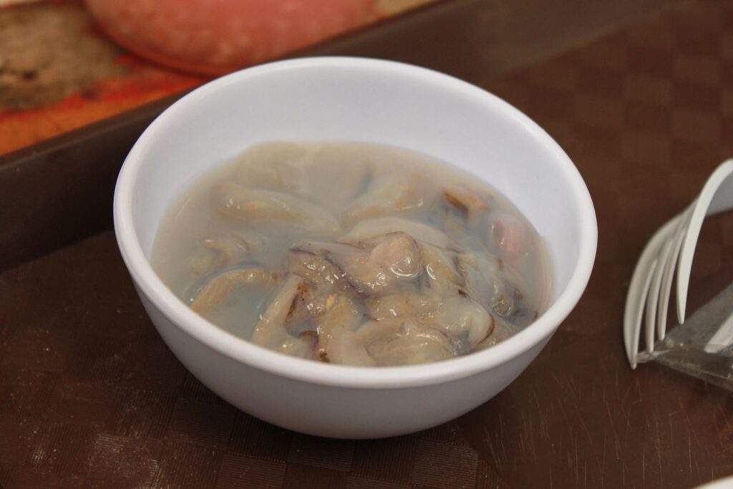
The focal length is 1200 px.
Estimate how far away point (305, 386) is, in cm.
25.5
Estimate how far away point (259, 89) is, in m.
0.326
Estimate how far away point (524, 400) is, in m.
0.308
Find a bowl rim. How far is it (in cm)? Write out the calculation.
Pixel: (318, 368)
Edge pixels: (117, 225), (590, 269)
Apparent size = sqrt((590 - 117)^2 + (269 - 225)^2) = 475 px
Physical size ≈ 10.5 cm
Depth = focal length * physical size / apparent size = 1200 * 10.5 / 475 = 26.5 cm
